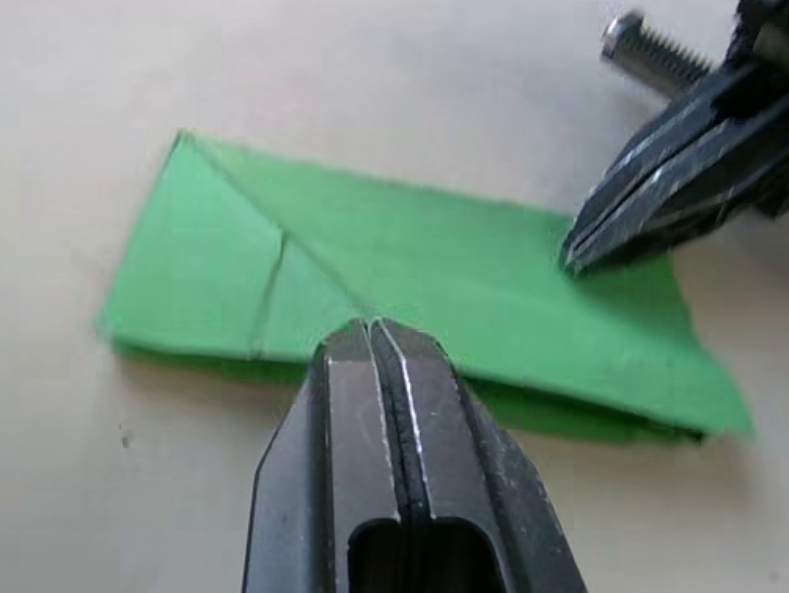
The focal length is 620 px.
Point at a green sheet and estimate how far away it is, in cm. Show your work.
Pixel: (256, 252)
Opposite edges: (133, 236), (708, 354)
Apparent size = √((708 − 133)² + (354 − 236)²) = 587 px
True size ≈ 14.7 cm
Depth = focal length × true size ÷ apparent size = 620 × 14.7 ÷ 587 = 15.5 cm
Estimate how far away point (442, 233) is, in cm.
15.8
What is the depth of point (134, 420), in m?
0.128
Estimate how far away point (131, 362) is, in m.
0.134
